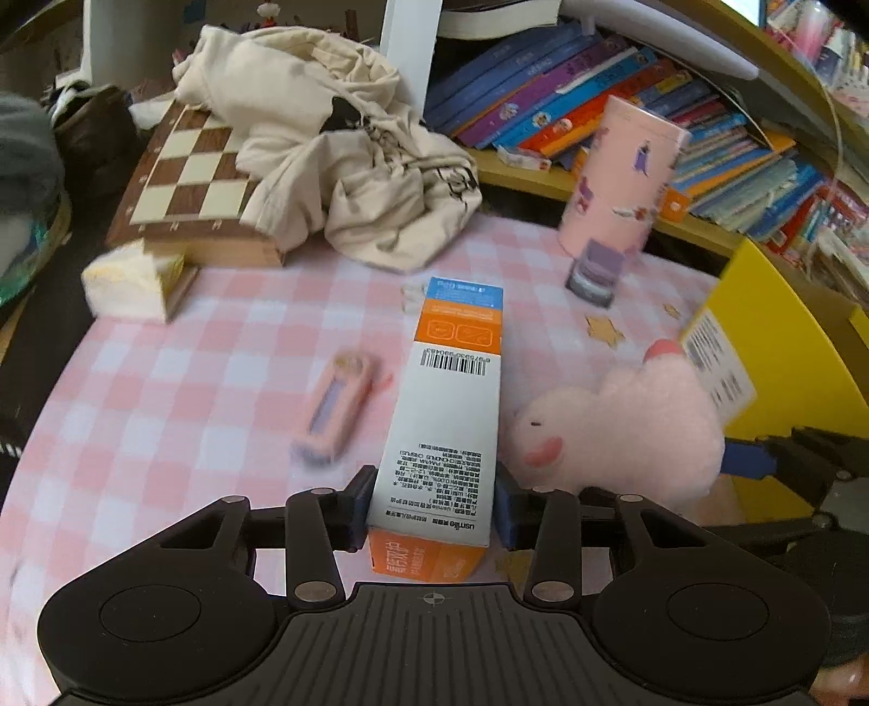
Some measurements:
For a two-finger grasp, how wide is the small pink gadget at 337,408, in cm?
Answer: Roughly 3 centimeters
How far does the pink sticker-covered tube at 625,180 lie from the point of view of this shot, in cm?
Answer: Roughly 29 centimeters
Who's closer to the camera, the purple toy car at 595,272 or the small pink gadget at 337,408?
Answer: The small pink gadget
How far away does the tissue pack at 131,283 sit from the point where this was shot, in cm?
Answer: Roughly 21 centimeters
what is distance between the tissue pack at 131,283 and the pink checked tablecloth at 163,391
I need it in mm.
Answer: Roughly 83 millimeters
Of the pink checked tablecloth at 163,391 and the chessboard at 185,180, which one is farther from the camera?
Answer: The chessboard
